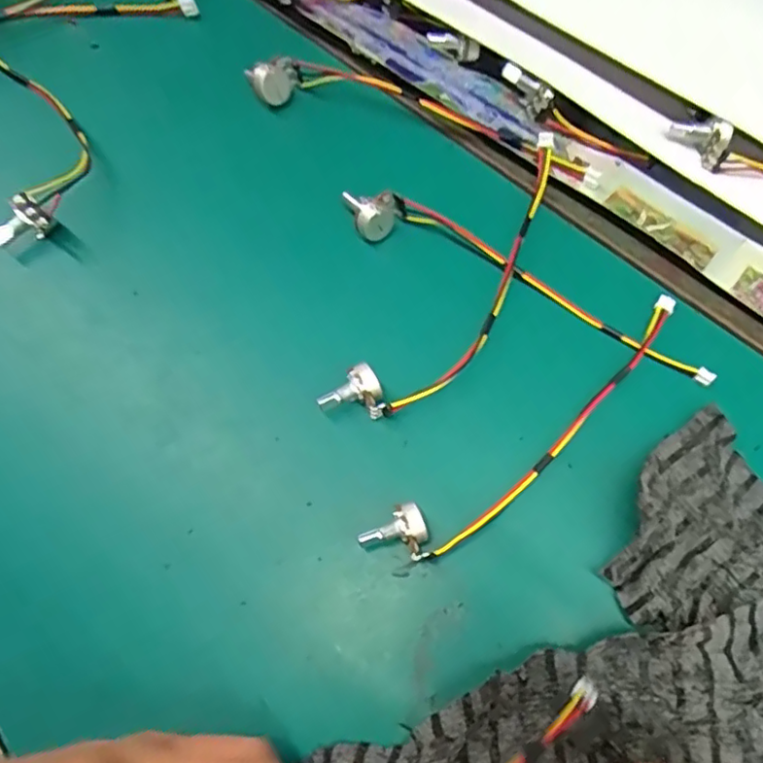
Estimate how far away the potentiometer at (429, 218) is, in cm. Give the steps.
Edge pixels: (352, 218), (715, 375)
True span: about 17.1 cm
Apparent span = sqrt((715 - 352)^2 + (375 - 218)^2) = 395 px
Focal length: about 610 px
Depth = focal length * true span / apparent span = 610 * 17.1 / 395 = 26.4 cm
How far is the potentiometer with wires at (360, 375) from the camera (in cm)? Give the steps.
Edge pixels: (545, 135), (323, 409)
True span: about 15.0 cm
Apparent span = sqrt((545 - 323)^2 + (409 - 135)^2) = 353 px
Depth = focal length * true span / apparent span = 610 * 15.0 / 353 = 25.9 cm
